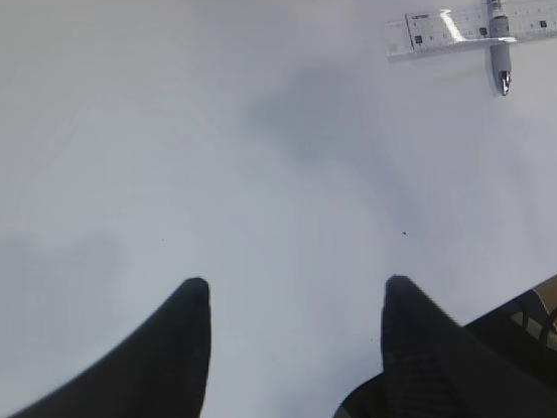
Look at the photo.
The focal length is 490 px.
**I need the actual distance from the point at (151, 143) to the matte white table at (168, 138), not the on-screen one.**
1.1cm

**Which of these two is further from the camera: the point at (130, 245), the point at (165, 346)?**
the point at (130, 245)

**Estimate the camera's range to the matte white table at (168, 138).**
32.3cm

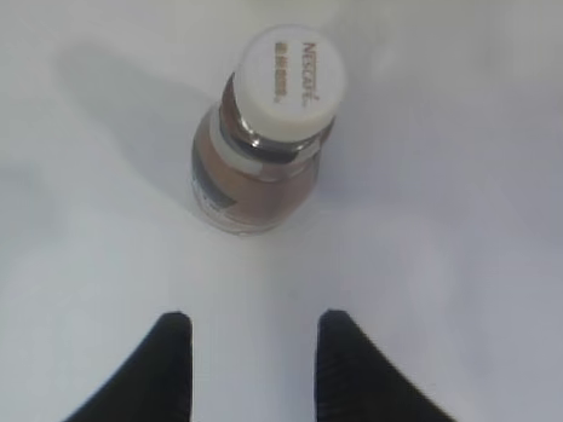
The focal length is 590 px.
**I need the actual distance from the point at (415, 243) to the bottle at (266, 133), not the on-screen one.**
18.4cm

**Which of these two is further from the camera: the point at (415, 243), the bottle at (266, 133)?**
the point at (415, 243)

**Estimate the camera's range to the point at (156, 292).**
31.5cm

